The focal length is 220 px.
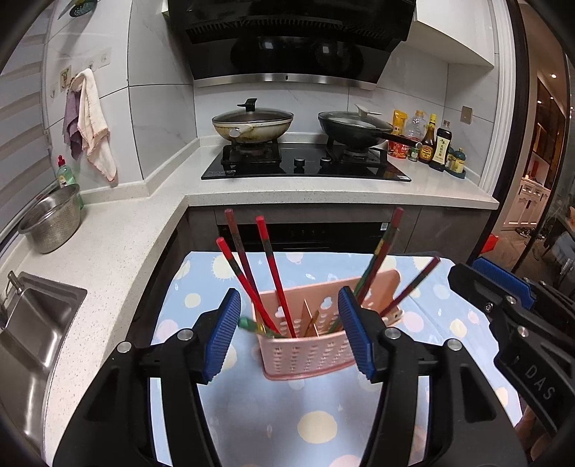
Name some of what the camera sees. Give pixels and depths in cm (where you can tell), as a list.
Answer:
- blue dotted cloth [288, 424]
- hob [306, 165]: 77.2 cm
- sink [32, 331]
- pink perforated utensil holder [306, 354]: 21.6 cm
- white counter [119, 252]: 38.5 cm
- steel colander [52, 223]

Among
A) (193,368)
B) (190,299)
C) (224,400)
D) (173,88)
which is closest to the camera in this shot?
(193,368)

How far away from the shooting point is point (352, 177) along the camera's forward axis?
2.344 feet

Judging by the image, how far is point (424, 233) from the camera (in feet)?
2.522

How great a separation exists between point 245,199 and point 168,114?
0.493 m

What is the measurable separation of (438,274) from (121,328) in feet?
2.183

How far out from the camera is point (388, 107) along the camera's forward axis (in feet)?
3.227

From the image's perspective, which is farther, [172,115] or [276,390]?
[172,115]

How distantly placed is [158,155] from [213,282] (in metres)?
0.535

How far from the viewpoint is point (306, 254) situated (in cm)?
45.0

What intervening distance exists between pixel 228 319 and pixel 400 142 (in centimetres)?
72.1

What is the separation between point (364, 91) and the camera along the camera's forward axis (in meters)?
0.936

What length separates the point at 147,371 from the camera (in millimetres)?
61

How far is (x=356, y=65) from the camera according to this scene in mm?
759

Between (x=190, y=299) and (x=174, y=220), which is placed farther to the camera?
(x=174, y=220)

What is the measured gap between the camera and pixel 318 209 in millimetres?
669

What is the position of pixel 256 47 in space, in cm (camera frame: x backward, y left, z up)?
(-68.1, 13.2, 78.1)

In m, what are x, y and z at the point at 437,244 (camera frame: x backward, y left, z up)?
(-0.815, -0.656, -0.049)
